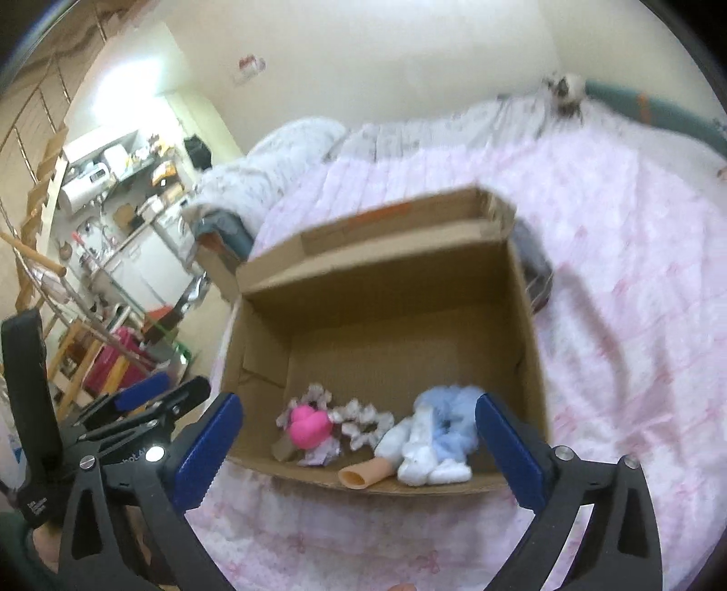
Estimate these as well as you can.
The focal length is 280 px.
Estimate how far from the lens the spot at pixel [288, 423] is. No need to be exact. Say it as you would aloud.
thirty centimetres
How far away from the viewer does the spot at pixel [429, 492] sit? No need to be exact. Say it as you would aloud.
fourteen centimetres
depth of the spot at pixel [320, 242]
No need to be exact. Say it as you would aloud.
forty-three centimetres
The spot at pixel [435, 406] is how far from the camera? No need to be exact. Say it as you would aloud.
twenty-three centimetres
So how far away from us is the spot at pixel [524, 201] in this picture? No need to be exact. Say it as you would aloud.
forty-two centimetres
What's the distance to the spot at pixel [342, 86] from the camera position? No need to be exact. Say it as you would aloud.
one hundred sixteen centimetres
